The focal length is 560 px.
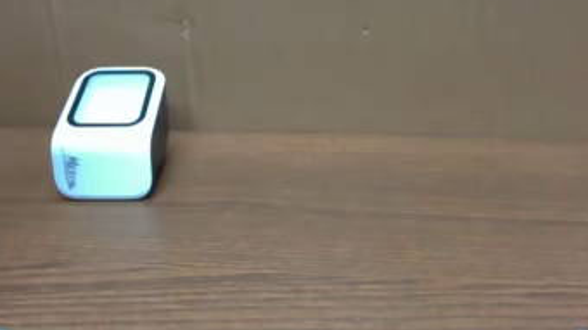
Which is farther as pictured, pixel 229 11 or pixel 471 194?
pixel 229 11

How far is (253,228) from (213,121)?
0.710ft

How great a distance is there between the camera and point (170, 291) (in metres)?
0.393

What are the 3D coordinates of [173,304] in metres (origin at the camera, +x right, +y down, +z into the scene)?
(-0.082, 0.095, 0.381)

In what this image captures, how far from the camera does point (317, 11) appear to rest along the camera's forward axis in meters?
0.581

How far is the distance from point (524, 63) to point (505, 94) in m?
0.037

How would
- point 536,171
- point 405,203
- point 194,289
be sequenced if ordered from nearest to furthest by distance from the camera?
point 194,289
point 405,203
point 536,171

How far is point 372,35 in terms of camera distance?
23.13 inches

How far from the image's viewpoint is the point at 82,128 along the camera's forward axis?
491 mm

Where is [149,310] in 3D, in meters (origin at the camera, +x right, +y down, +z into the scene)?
(-0.097, 0.097, 0.376)

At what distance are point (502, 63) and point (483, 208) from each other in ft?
0.602

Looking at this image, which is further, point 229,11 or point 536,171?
point 229,11

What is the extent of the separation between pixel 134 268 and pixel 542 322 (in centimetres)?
28.5

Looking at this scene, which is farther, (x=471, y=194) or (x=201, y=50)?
(x=201, y=50)

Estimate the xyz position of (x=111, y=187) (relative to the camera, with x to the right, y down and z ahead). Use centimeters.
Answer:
(-16.3, 2.0, 49.8)

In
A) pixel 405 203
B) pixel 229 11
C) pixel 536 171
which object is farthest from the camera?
pixel 229 11

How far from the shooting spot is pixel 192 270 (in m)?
0.415

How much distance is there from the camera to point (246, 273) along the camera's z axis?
41.0 centimetres

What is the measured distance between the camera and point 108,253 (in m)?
0.433

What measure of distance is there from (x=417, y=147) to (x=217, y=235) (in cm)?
25.4

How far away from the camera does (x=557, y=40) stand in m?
0.573

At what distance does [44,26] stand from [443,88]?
0.443 metres

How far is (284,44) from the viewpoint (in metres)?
0.599
